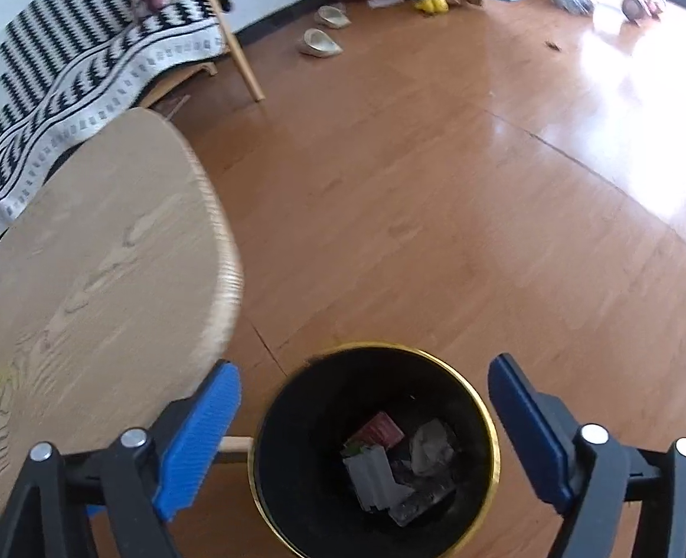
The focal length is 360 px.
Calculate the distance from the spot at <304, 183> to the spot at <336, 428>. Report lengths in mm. 611 millimeters
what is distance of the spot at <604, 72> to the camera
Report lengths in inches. 33.4 inches
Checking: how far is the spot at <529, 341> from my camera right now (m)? 0.561 meters
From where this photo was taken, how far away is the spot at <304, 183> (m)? 0.897 meters
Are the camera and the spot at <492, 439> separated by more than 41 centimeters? No
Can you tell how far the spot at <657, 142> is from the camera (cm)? 66.4 centimeters
